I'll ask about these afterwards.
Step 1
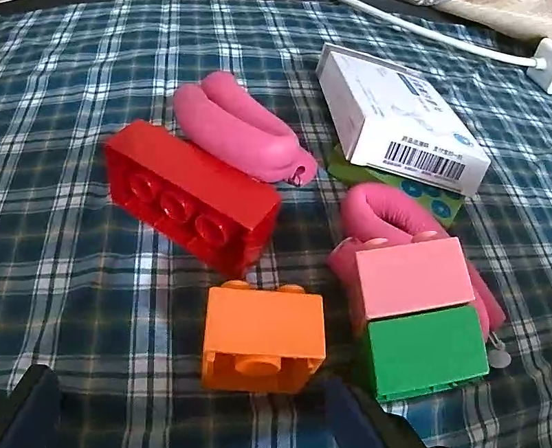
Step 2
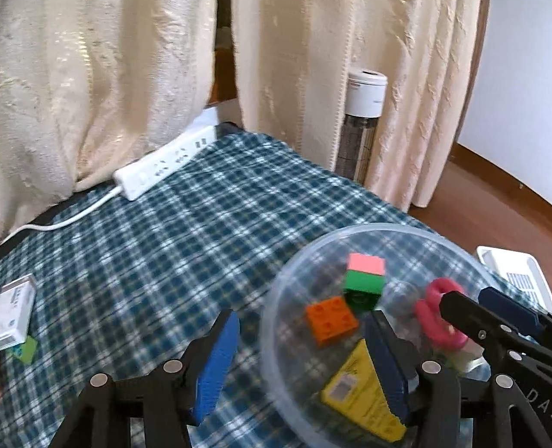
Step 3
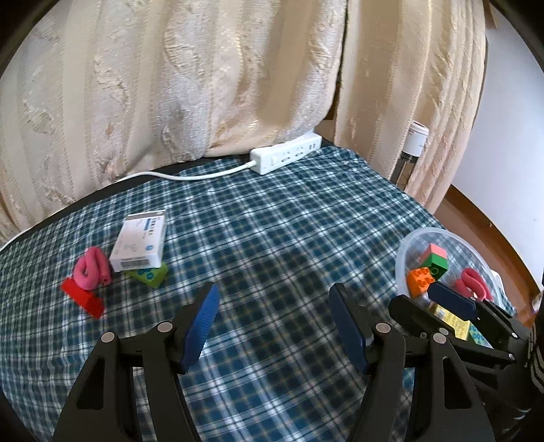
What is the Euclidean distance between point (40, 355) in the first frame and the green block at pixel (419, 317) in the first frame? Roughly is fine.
About 12 cm.
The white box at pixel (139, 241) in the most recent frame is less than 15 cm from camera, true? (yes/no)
No.
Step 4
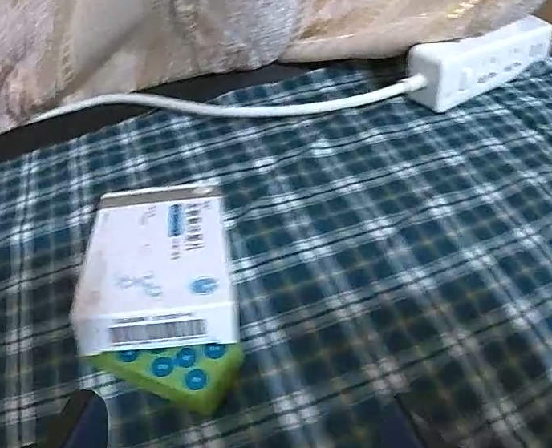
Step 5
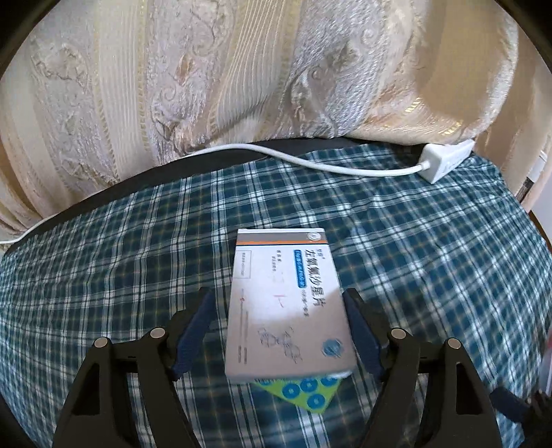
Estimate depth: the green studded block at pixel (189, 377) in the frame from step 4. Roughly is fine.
About 18 cm.
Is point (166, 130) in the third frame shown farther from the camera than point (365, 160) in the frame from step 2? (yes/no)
No.
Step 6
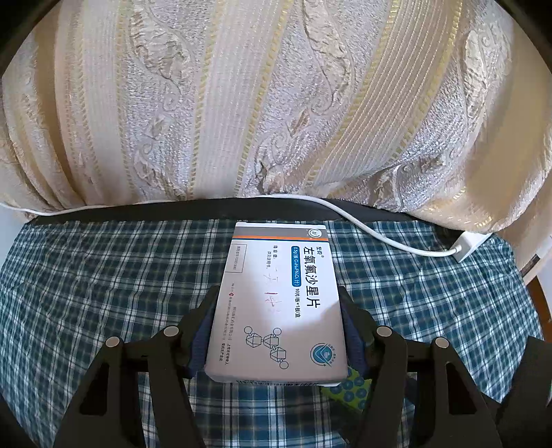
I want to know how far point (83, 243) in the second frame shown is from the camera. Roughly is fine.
About 29 cm.
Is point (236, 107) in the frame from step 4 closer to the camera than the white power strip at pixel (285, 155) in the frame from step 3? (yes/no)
Yes.
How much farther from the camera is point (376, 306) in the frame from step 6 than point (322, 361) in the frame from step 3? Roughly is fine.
4 cm.
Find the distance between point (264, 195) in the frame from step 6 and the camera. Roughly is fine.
About 30 cm.
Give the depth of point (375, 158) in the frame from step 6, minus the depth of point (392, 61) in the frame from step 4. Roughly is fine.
-18 cm.
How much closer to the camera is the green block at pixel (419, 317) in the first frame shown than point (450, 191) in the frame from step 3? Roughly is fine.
168 cm.
